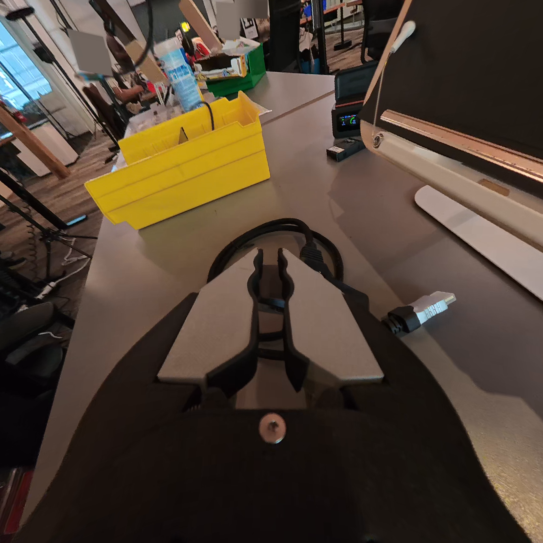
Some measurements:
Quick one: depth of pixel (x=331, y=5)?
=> 187.4 inches
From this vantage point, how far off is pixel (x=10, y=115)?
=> 134.3 inches
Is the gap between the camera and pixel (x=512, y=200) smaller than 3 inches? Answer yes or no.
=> no
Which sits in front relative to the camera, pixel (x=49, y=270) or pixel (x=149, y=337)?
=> pixel (x=149, y=337)
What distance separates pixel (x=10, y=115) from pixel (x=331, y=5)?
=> 245.4 inches
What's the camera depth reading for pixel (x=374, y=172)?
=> 13.1 inches
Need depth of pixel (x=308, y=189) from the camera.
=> 13.9 inches
